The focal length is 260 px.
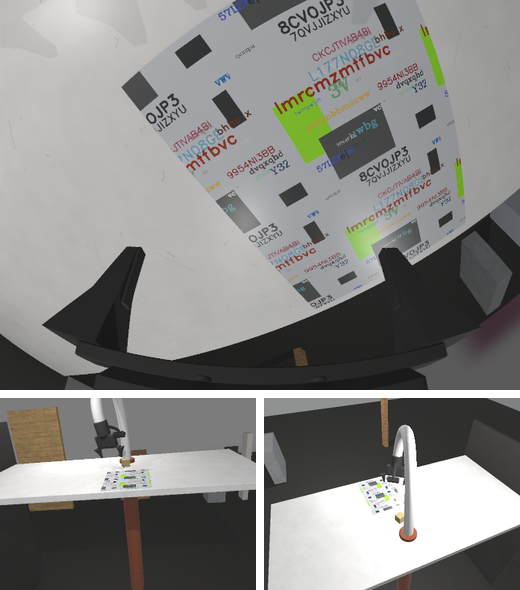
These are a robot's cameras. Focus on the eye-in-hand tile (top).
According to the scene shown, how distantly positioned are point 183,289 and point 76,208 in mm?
133

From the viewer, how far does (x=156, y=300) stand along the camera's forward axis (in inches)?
10.34

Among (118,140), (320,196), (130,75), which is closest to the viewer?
(130,75)

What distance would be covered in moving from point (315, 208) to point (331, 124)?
2.78 inches

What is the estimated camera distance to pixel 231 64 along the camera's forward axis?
0.15 m

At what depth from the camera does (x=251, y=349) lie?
81.61 inches

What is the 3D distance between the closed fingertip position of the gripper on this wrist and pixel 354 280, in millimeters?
202

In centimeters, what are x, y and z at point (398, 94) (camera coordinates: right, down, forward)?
(10.2, -7.4, 16.8)

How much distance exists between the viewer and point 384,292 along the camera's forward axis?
5.927 ft

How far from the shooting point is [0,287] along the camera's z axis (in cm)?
25.2

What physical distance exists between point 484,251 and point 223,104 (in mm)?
2146

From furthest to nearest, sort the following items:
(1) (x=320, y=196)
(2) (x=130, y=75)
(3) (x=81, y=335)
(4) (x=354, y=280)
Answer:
(4) (x=354, y=280) → (1) (x=320, y=196) → (2) (x=130, y=75) → (3) (x=81, y=335)

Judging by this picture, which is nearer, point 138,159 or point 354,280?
point 138,159

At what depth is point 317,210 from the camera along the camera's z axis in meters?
0.22

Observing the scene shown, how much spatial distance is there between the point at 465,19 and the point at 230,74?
198 millimetres

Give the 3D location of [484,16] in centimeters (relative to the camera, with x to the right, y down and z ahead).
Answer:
(19.1, -15.2, 13.0)

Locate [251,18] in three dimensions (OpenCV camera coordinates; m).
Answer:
(-0.005, -0.108, 0.138)

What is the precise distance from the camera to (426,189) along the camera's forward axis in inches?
8.46

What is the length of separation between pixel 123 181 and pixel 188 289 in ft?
0.43

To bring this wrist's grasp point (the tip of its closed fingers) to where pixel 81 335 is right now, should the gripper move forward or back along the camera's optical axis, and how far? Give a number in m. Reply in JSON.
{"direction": "back", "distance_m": 0.042}

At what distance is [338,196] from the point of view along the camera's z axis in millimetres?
210

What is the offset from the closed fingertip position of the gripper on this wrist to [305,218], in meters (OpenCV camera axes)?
(0.037, -0.006, 0.109)

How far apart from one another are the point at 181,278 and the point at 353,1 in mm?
276

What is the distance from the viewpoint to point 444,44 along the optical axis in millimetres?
147

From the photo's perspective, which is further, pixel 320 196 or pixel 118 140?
pixel 320 196

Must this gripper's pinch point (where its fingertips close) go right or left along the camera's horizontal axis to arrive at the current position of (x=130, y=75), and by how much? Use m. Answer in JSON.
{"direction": "left", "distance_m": 0.086}

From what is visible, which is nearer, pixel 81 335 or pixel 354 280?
pixel 81 335
